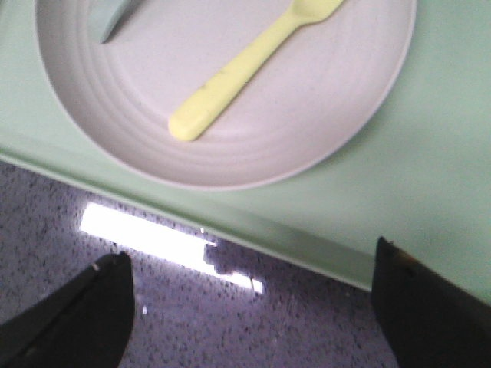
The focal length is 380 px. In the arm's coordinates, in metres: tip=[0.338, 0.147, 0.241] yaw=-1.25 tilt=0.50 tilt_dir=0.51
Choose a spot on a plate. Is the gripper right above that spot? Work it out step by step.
Plate: at (330, 77)
Where the gripper would land: (271, 251)
Error right in the picture ≈ 0.041 m
Error up in the picture ≈ 0.109 m
Picture right, in the arm's axes = (cos(yaw), sin(yaw)) = (cos(-1.25), sin(-1.25)) = (0.315, -0.949)
Picture up, in the arm's axes = (-sin(yaw), cos(yaw)) = (0.949, 0.315)
Move = error right * picture right + error up * picture up = 0.041 * (0.315, -0.949) + 0.109 * (0.949, 0.315) = (0.116, -0.005) m
New position = tip + move = (0.338, 0.147) + (0.116, -0.005) = (0.454, 0.142) m
Length of the move = sqrt(0.116^2 + (-0.005)^2) = 0.116 m
Lined up (within 0.02 m)? 0.116 >= 0.02, so no
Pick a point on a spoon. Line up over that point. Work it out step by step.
Spoon: at (198, 111)
Where the gripper would land: (271, 251)
Error right in the picture ≈ -0.042 m
Error up in the picture ≈ 0.088 m
Picture right, in the arm's axes = (cos(yaw), sin(yaw)) = (cos(-1.25), sin(-1.25)) = (0.315, -0.949)
Picture up, in the arm's axes = (-sin(yaw), cos(yaw)) = (0.949, 0.315)
Move = error right * picture right + error up * picture up = -0.042 * (0.315, -0.949) + 0.088 * (0.949, 0.315) = (0.070, 0.068) m
New position = tip + move = (0.338, 0.147) + (0.070, 0.068) = (0.408, 0.215) m
Length of the move = sqrt(0.070^2 + 0.068^2) = 0.098 m
Lined up already (within 0.02 m)? 0.098 >= 0.02, so no
